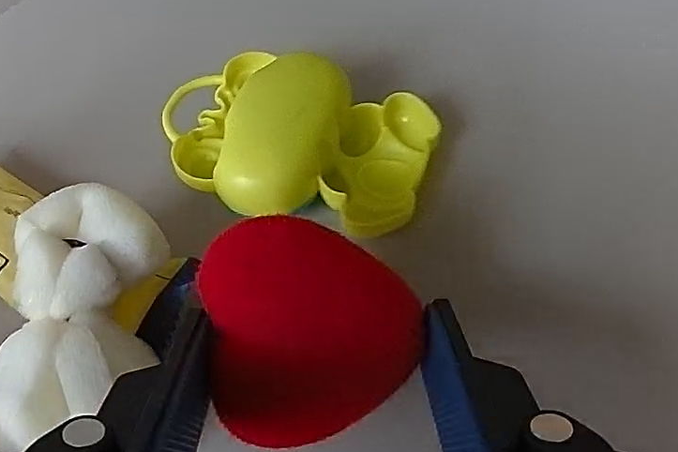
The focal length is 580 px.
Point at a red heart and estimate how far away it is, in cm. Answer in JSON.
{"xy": [314, 323], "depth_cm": 10.4}
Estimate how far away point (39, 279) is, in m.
0.126
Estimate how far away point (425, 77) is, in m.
0.191
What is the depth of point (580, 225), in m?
0.141
